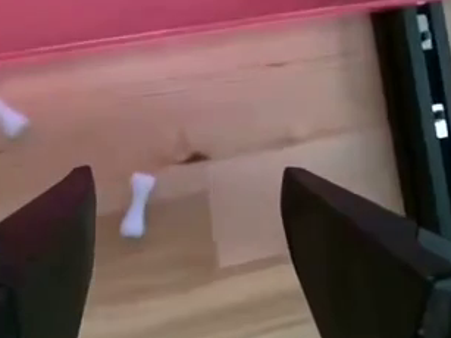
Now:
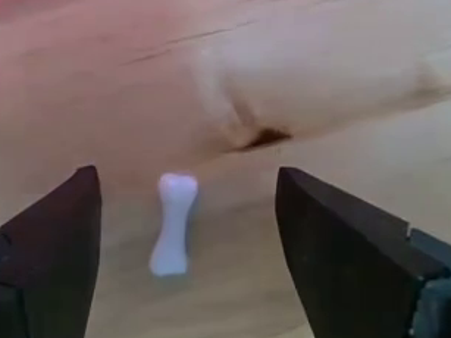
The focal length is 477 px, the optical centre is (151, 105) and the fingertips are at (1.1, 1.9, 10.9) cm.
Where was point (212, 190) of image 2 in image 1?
[162, 186]
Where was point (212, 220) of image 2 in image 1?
[161, 204]
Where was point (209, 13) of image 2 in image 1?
[166, 83]
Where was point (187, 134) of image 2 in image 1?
[148, 151]
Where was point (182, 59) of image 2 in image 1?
[151, 106]
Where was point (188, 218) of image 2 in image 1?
[147, 201]
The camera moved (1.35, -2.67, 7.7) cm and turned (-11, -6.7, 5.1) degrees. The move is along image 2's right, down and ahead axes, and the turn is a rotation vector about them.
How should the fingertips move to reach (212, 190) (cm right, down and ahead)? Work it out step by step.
Match in image 1: (162, 186)
Lens distortion: small
With the camera's turn undone = (162, 186) rotated by (11, 6.7, -5.1) degrees = (221, 90)
Shift in y = 90 - 190 = -100 px
Pixels from centre = 90 - 105 = -15 px
Depth = (focal length * move down - pixels from centre * move ahead) / shift = (477 * (-2.67) - (-15) * 7.7) / (-100) = (-1273.59 - (-115.5)) / (-100) = -1158.09 / (-100) = 11.6 cm
Right of the camera = (x - centre x) * depth / focal length = (212 - 151) * 11.6 / 477 = 1.5 cm
Down from the camera = (y - centre y) * depth / focal length = (190 - 105) * 11.6 / 477 = 2.1 cm
Offset = (right, down, depth) - fingertips = (1.5, 2.1, 11.6) - (1.1, 1.9, 10.9) = (0.4, 0.2, 0.7) cm
Between the fingers? yes
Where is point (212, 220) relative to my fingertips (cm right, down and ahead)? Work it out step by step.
Match in image 1: (161, 204)
Lens distortion: small
With the camera's turn undone = (161, 204) rotated by (11, 6.7, -5.1) degrees = (221, 108)
Shift in y = 108 - 220 = -112 px
Pixels from centre = 108 - 105 = 3 px
Depth = (focal length * move down - pixels from centre * move ahead) / shift = (477 * (-2.67) - 3 * 7.7) / (-112) = (-1273.59 - 23.1) / (-112) = -1296.69 / (-112) = 11.6 cm
Right of the camera = (x - centre x) * depth / focal length = (212 - 151) * 11.6 / 477 = 1.5 cm
Down from the camera = (y - centre y) * depth / focal length = (220 - 105) * 11.6 / 477 = 2.8 cm
Offset = (right, down, depth) - fingertips = (1.5, 2.8, 11.6) - (1.1, 1.9, 10.9) = (0.4, 0.9, 0.7) cm
Between the fingers? maybe
